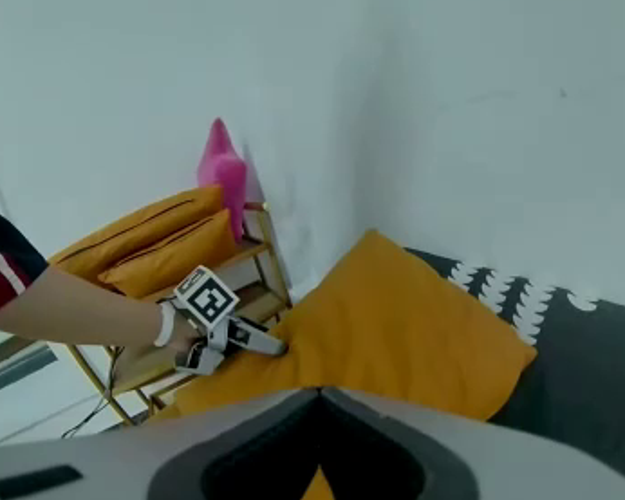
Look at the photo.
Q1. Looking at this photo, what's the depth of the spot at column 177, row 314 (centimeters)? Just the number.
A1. 38.8

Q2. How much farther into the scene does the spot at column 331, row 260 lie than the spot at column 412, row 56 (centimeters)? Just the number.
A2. 52.7

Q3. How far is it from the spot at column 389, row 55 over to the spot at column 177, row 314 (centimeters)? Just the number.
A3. 57.9

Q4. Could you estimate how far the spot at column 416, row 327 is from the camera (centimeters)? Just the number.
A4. 38.3

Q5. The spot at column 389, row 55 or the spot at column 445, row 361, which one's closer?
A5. spot at column 445, row 361

